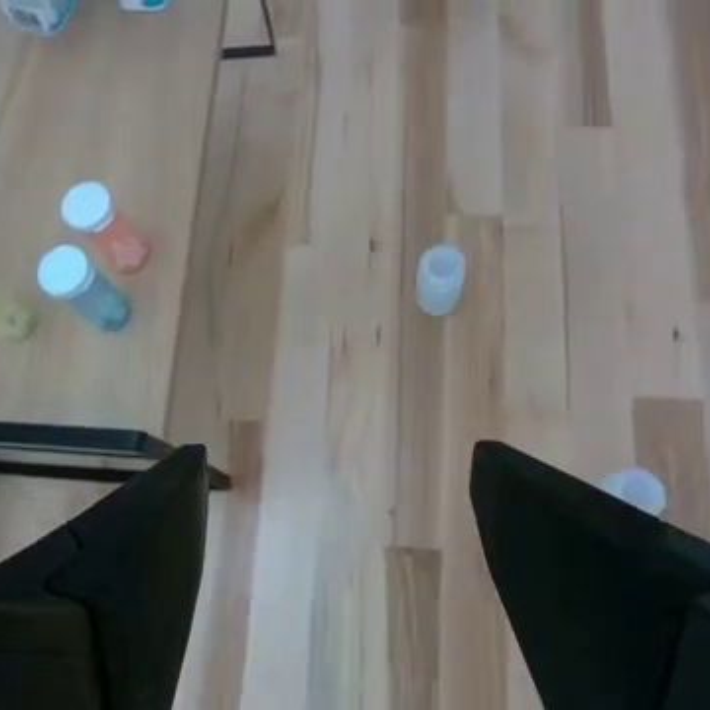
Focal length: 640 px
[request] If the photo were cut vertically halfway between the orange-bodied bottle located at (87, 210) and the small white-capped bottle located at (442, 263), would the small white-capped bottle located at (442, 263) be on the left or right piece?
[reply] right
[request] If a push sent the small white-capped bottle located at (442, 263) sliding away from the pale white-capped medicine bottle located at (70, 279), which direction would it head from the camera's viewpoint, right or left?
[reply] right
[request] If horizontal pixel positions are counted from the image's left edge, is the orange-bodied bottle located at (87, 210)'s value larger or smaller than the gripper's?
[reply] smaller
